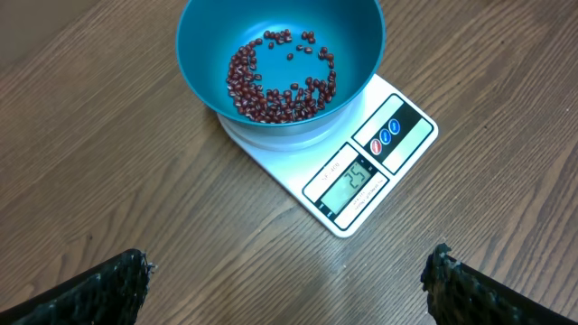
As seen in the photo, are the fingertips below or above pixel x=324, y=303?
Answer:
above
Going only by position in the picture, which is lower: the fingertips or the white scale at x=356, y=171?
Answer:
the fingertips
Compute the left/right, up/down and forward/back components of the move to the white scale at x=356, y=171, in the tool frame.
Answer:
right 63 mm, down 58 mm, forward 177 mm
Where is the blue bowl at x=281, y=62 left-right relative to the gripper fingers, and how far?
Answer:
left 9 mm
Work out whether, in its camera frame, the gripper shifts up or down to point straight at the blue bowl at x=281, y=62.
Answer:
up
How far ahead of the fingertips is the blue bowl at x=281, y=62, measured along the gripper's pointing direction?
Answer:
236 mm
